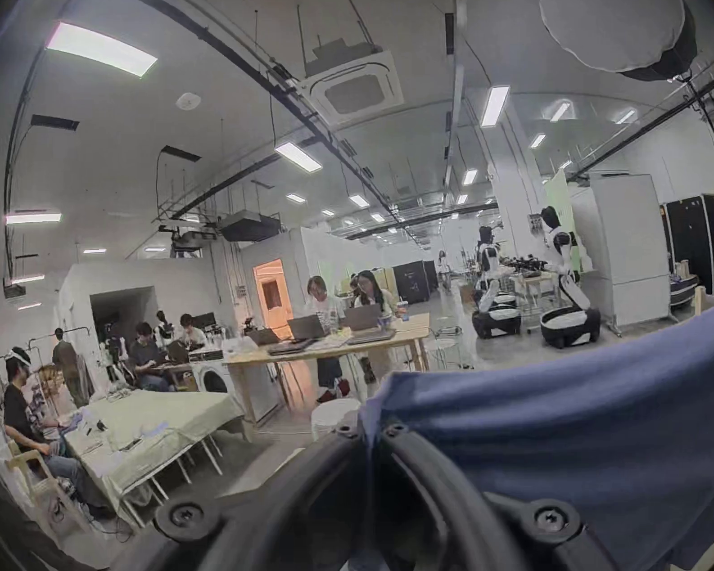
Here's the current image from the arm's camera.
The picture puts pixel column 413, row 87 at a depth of 4.38m.
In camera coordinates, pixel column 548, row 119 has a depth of 4.73m.
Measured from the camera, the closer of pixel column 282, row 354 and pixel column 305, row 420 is pixel column 282, row 354.
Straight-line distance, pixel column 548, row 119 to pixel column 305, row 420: 8.51m.
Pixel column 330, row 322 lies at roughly 2.25m from the camera.
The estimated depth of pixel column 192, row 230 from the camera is 6.15m.
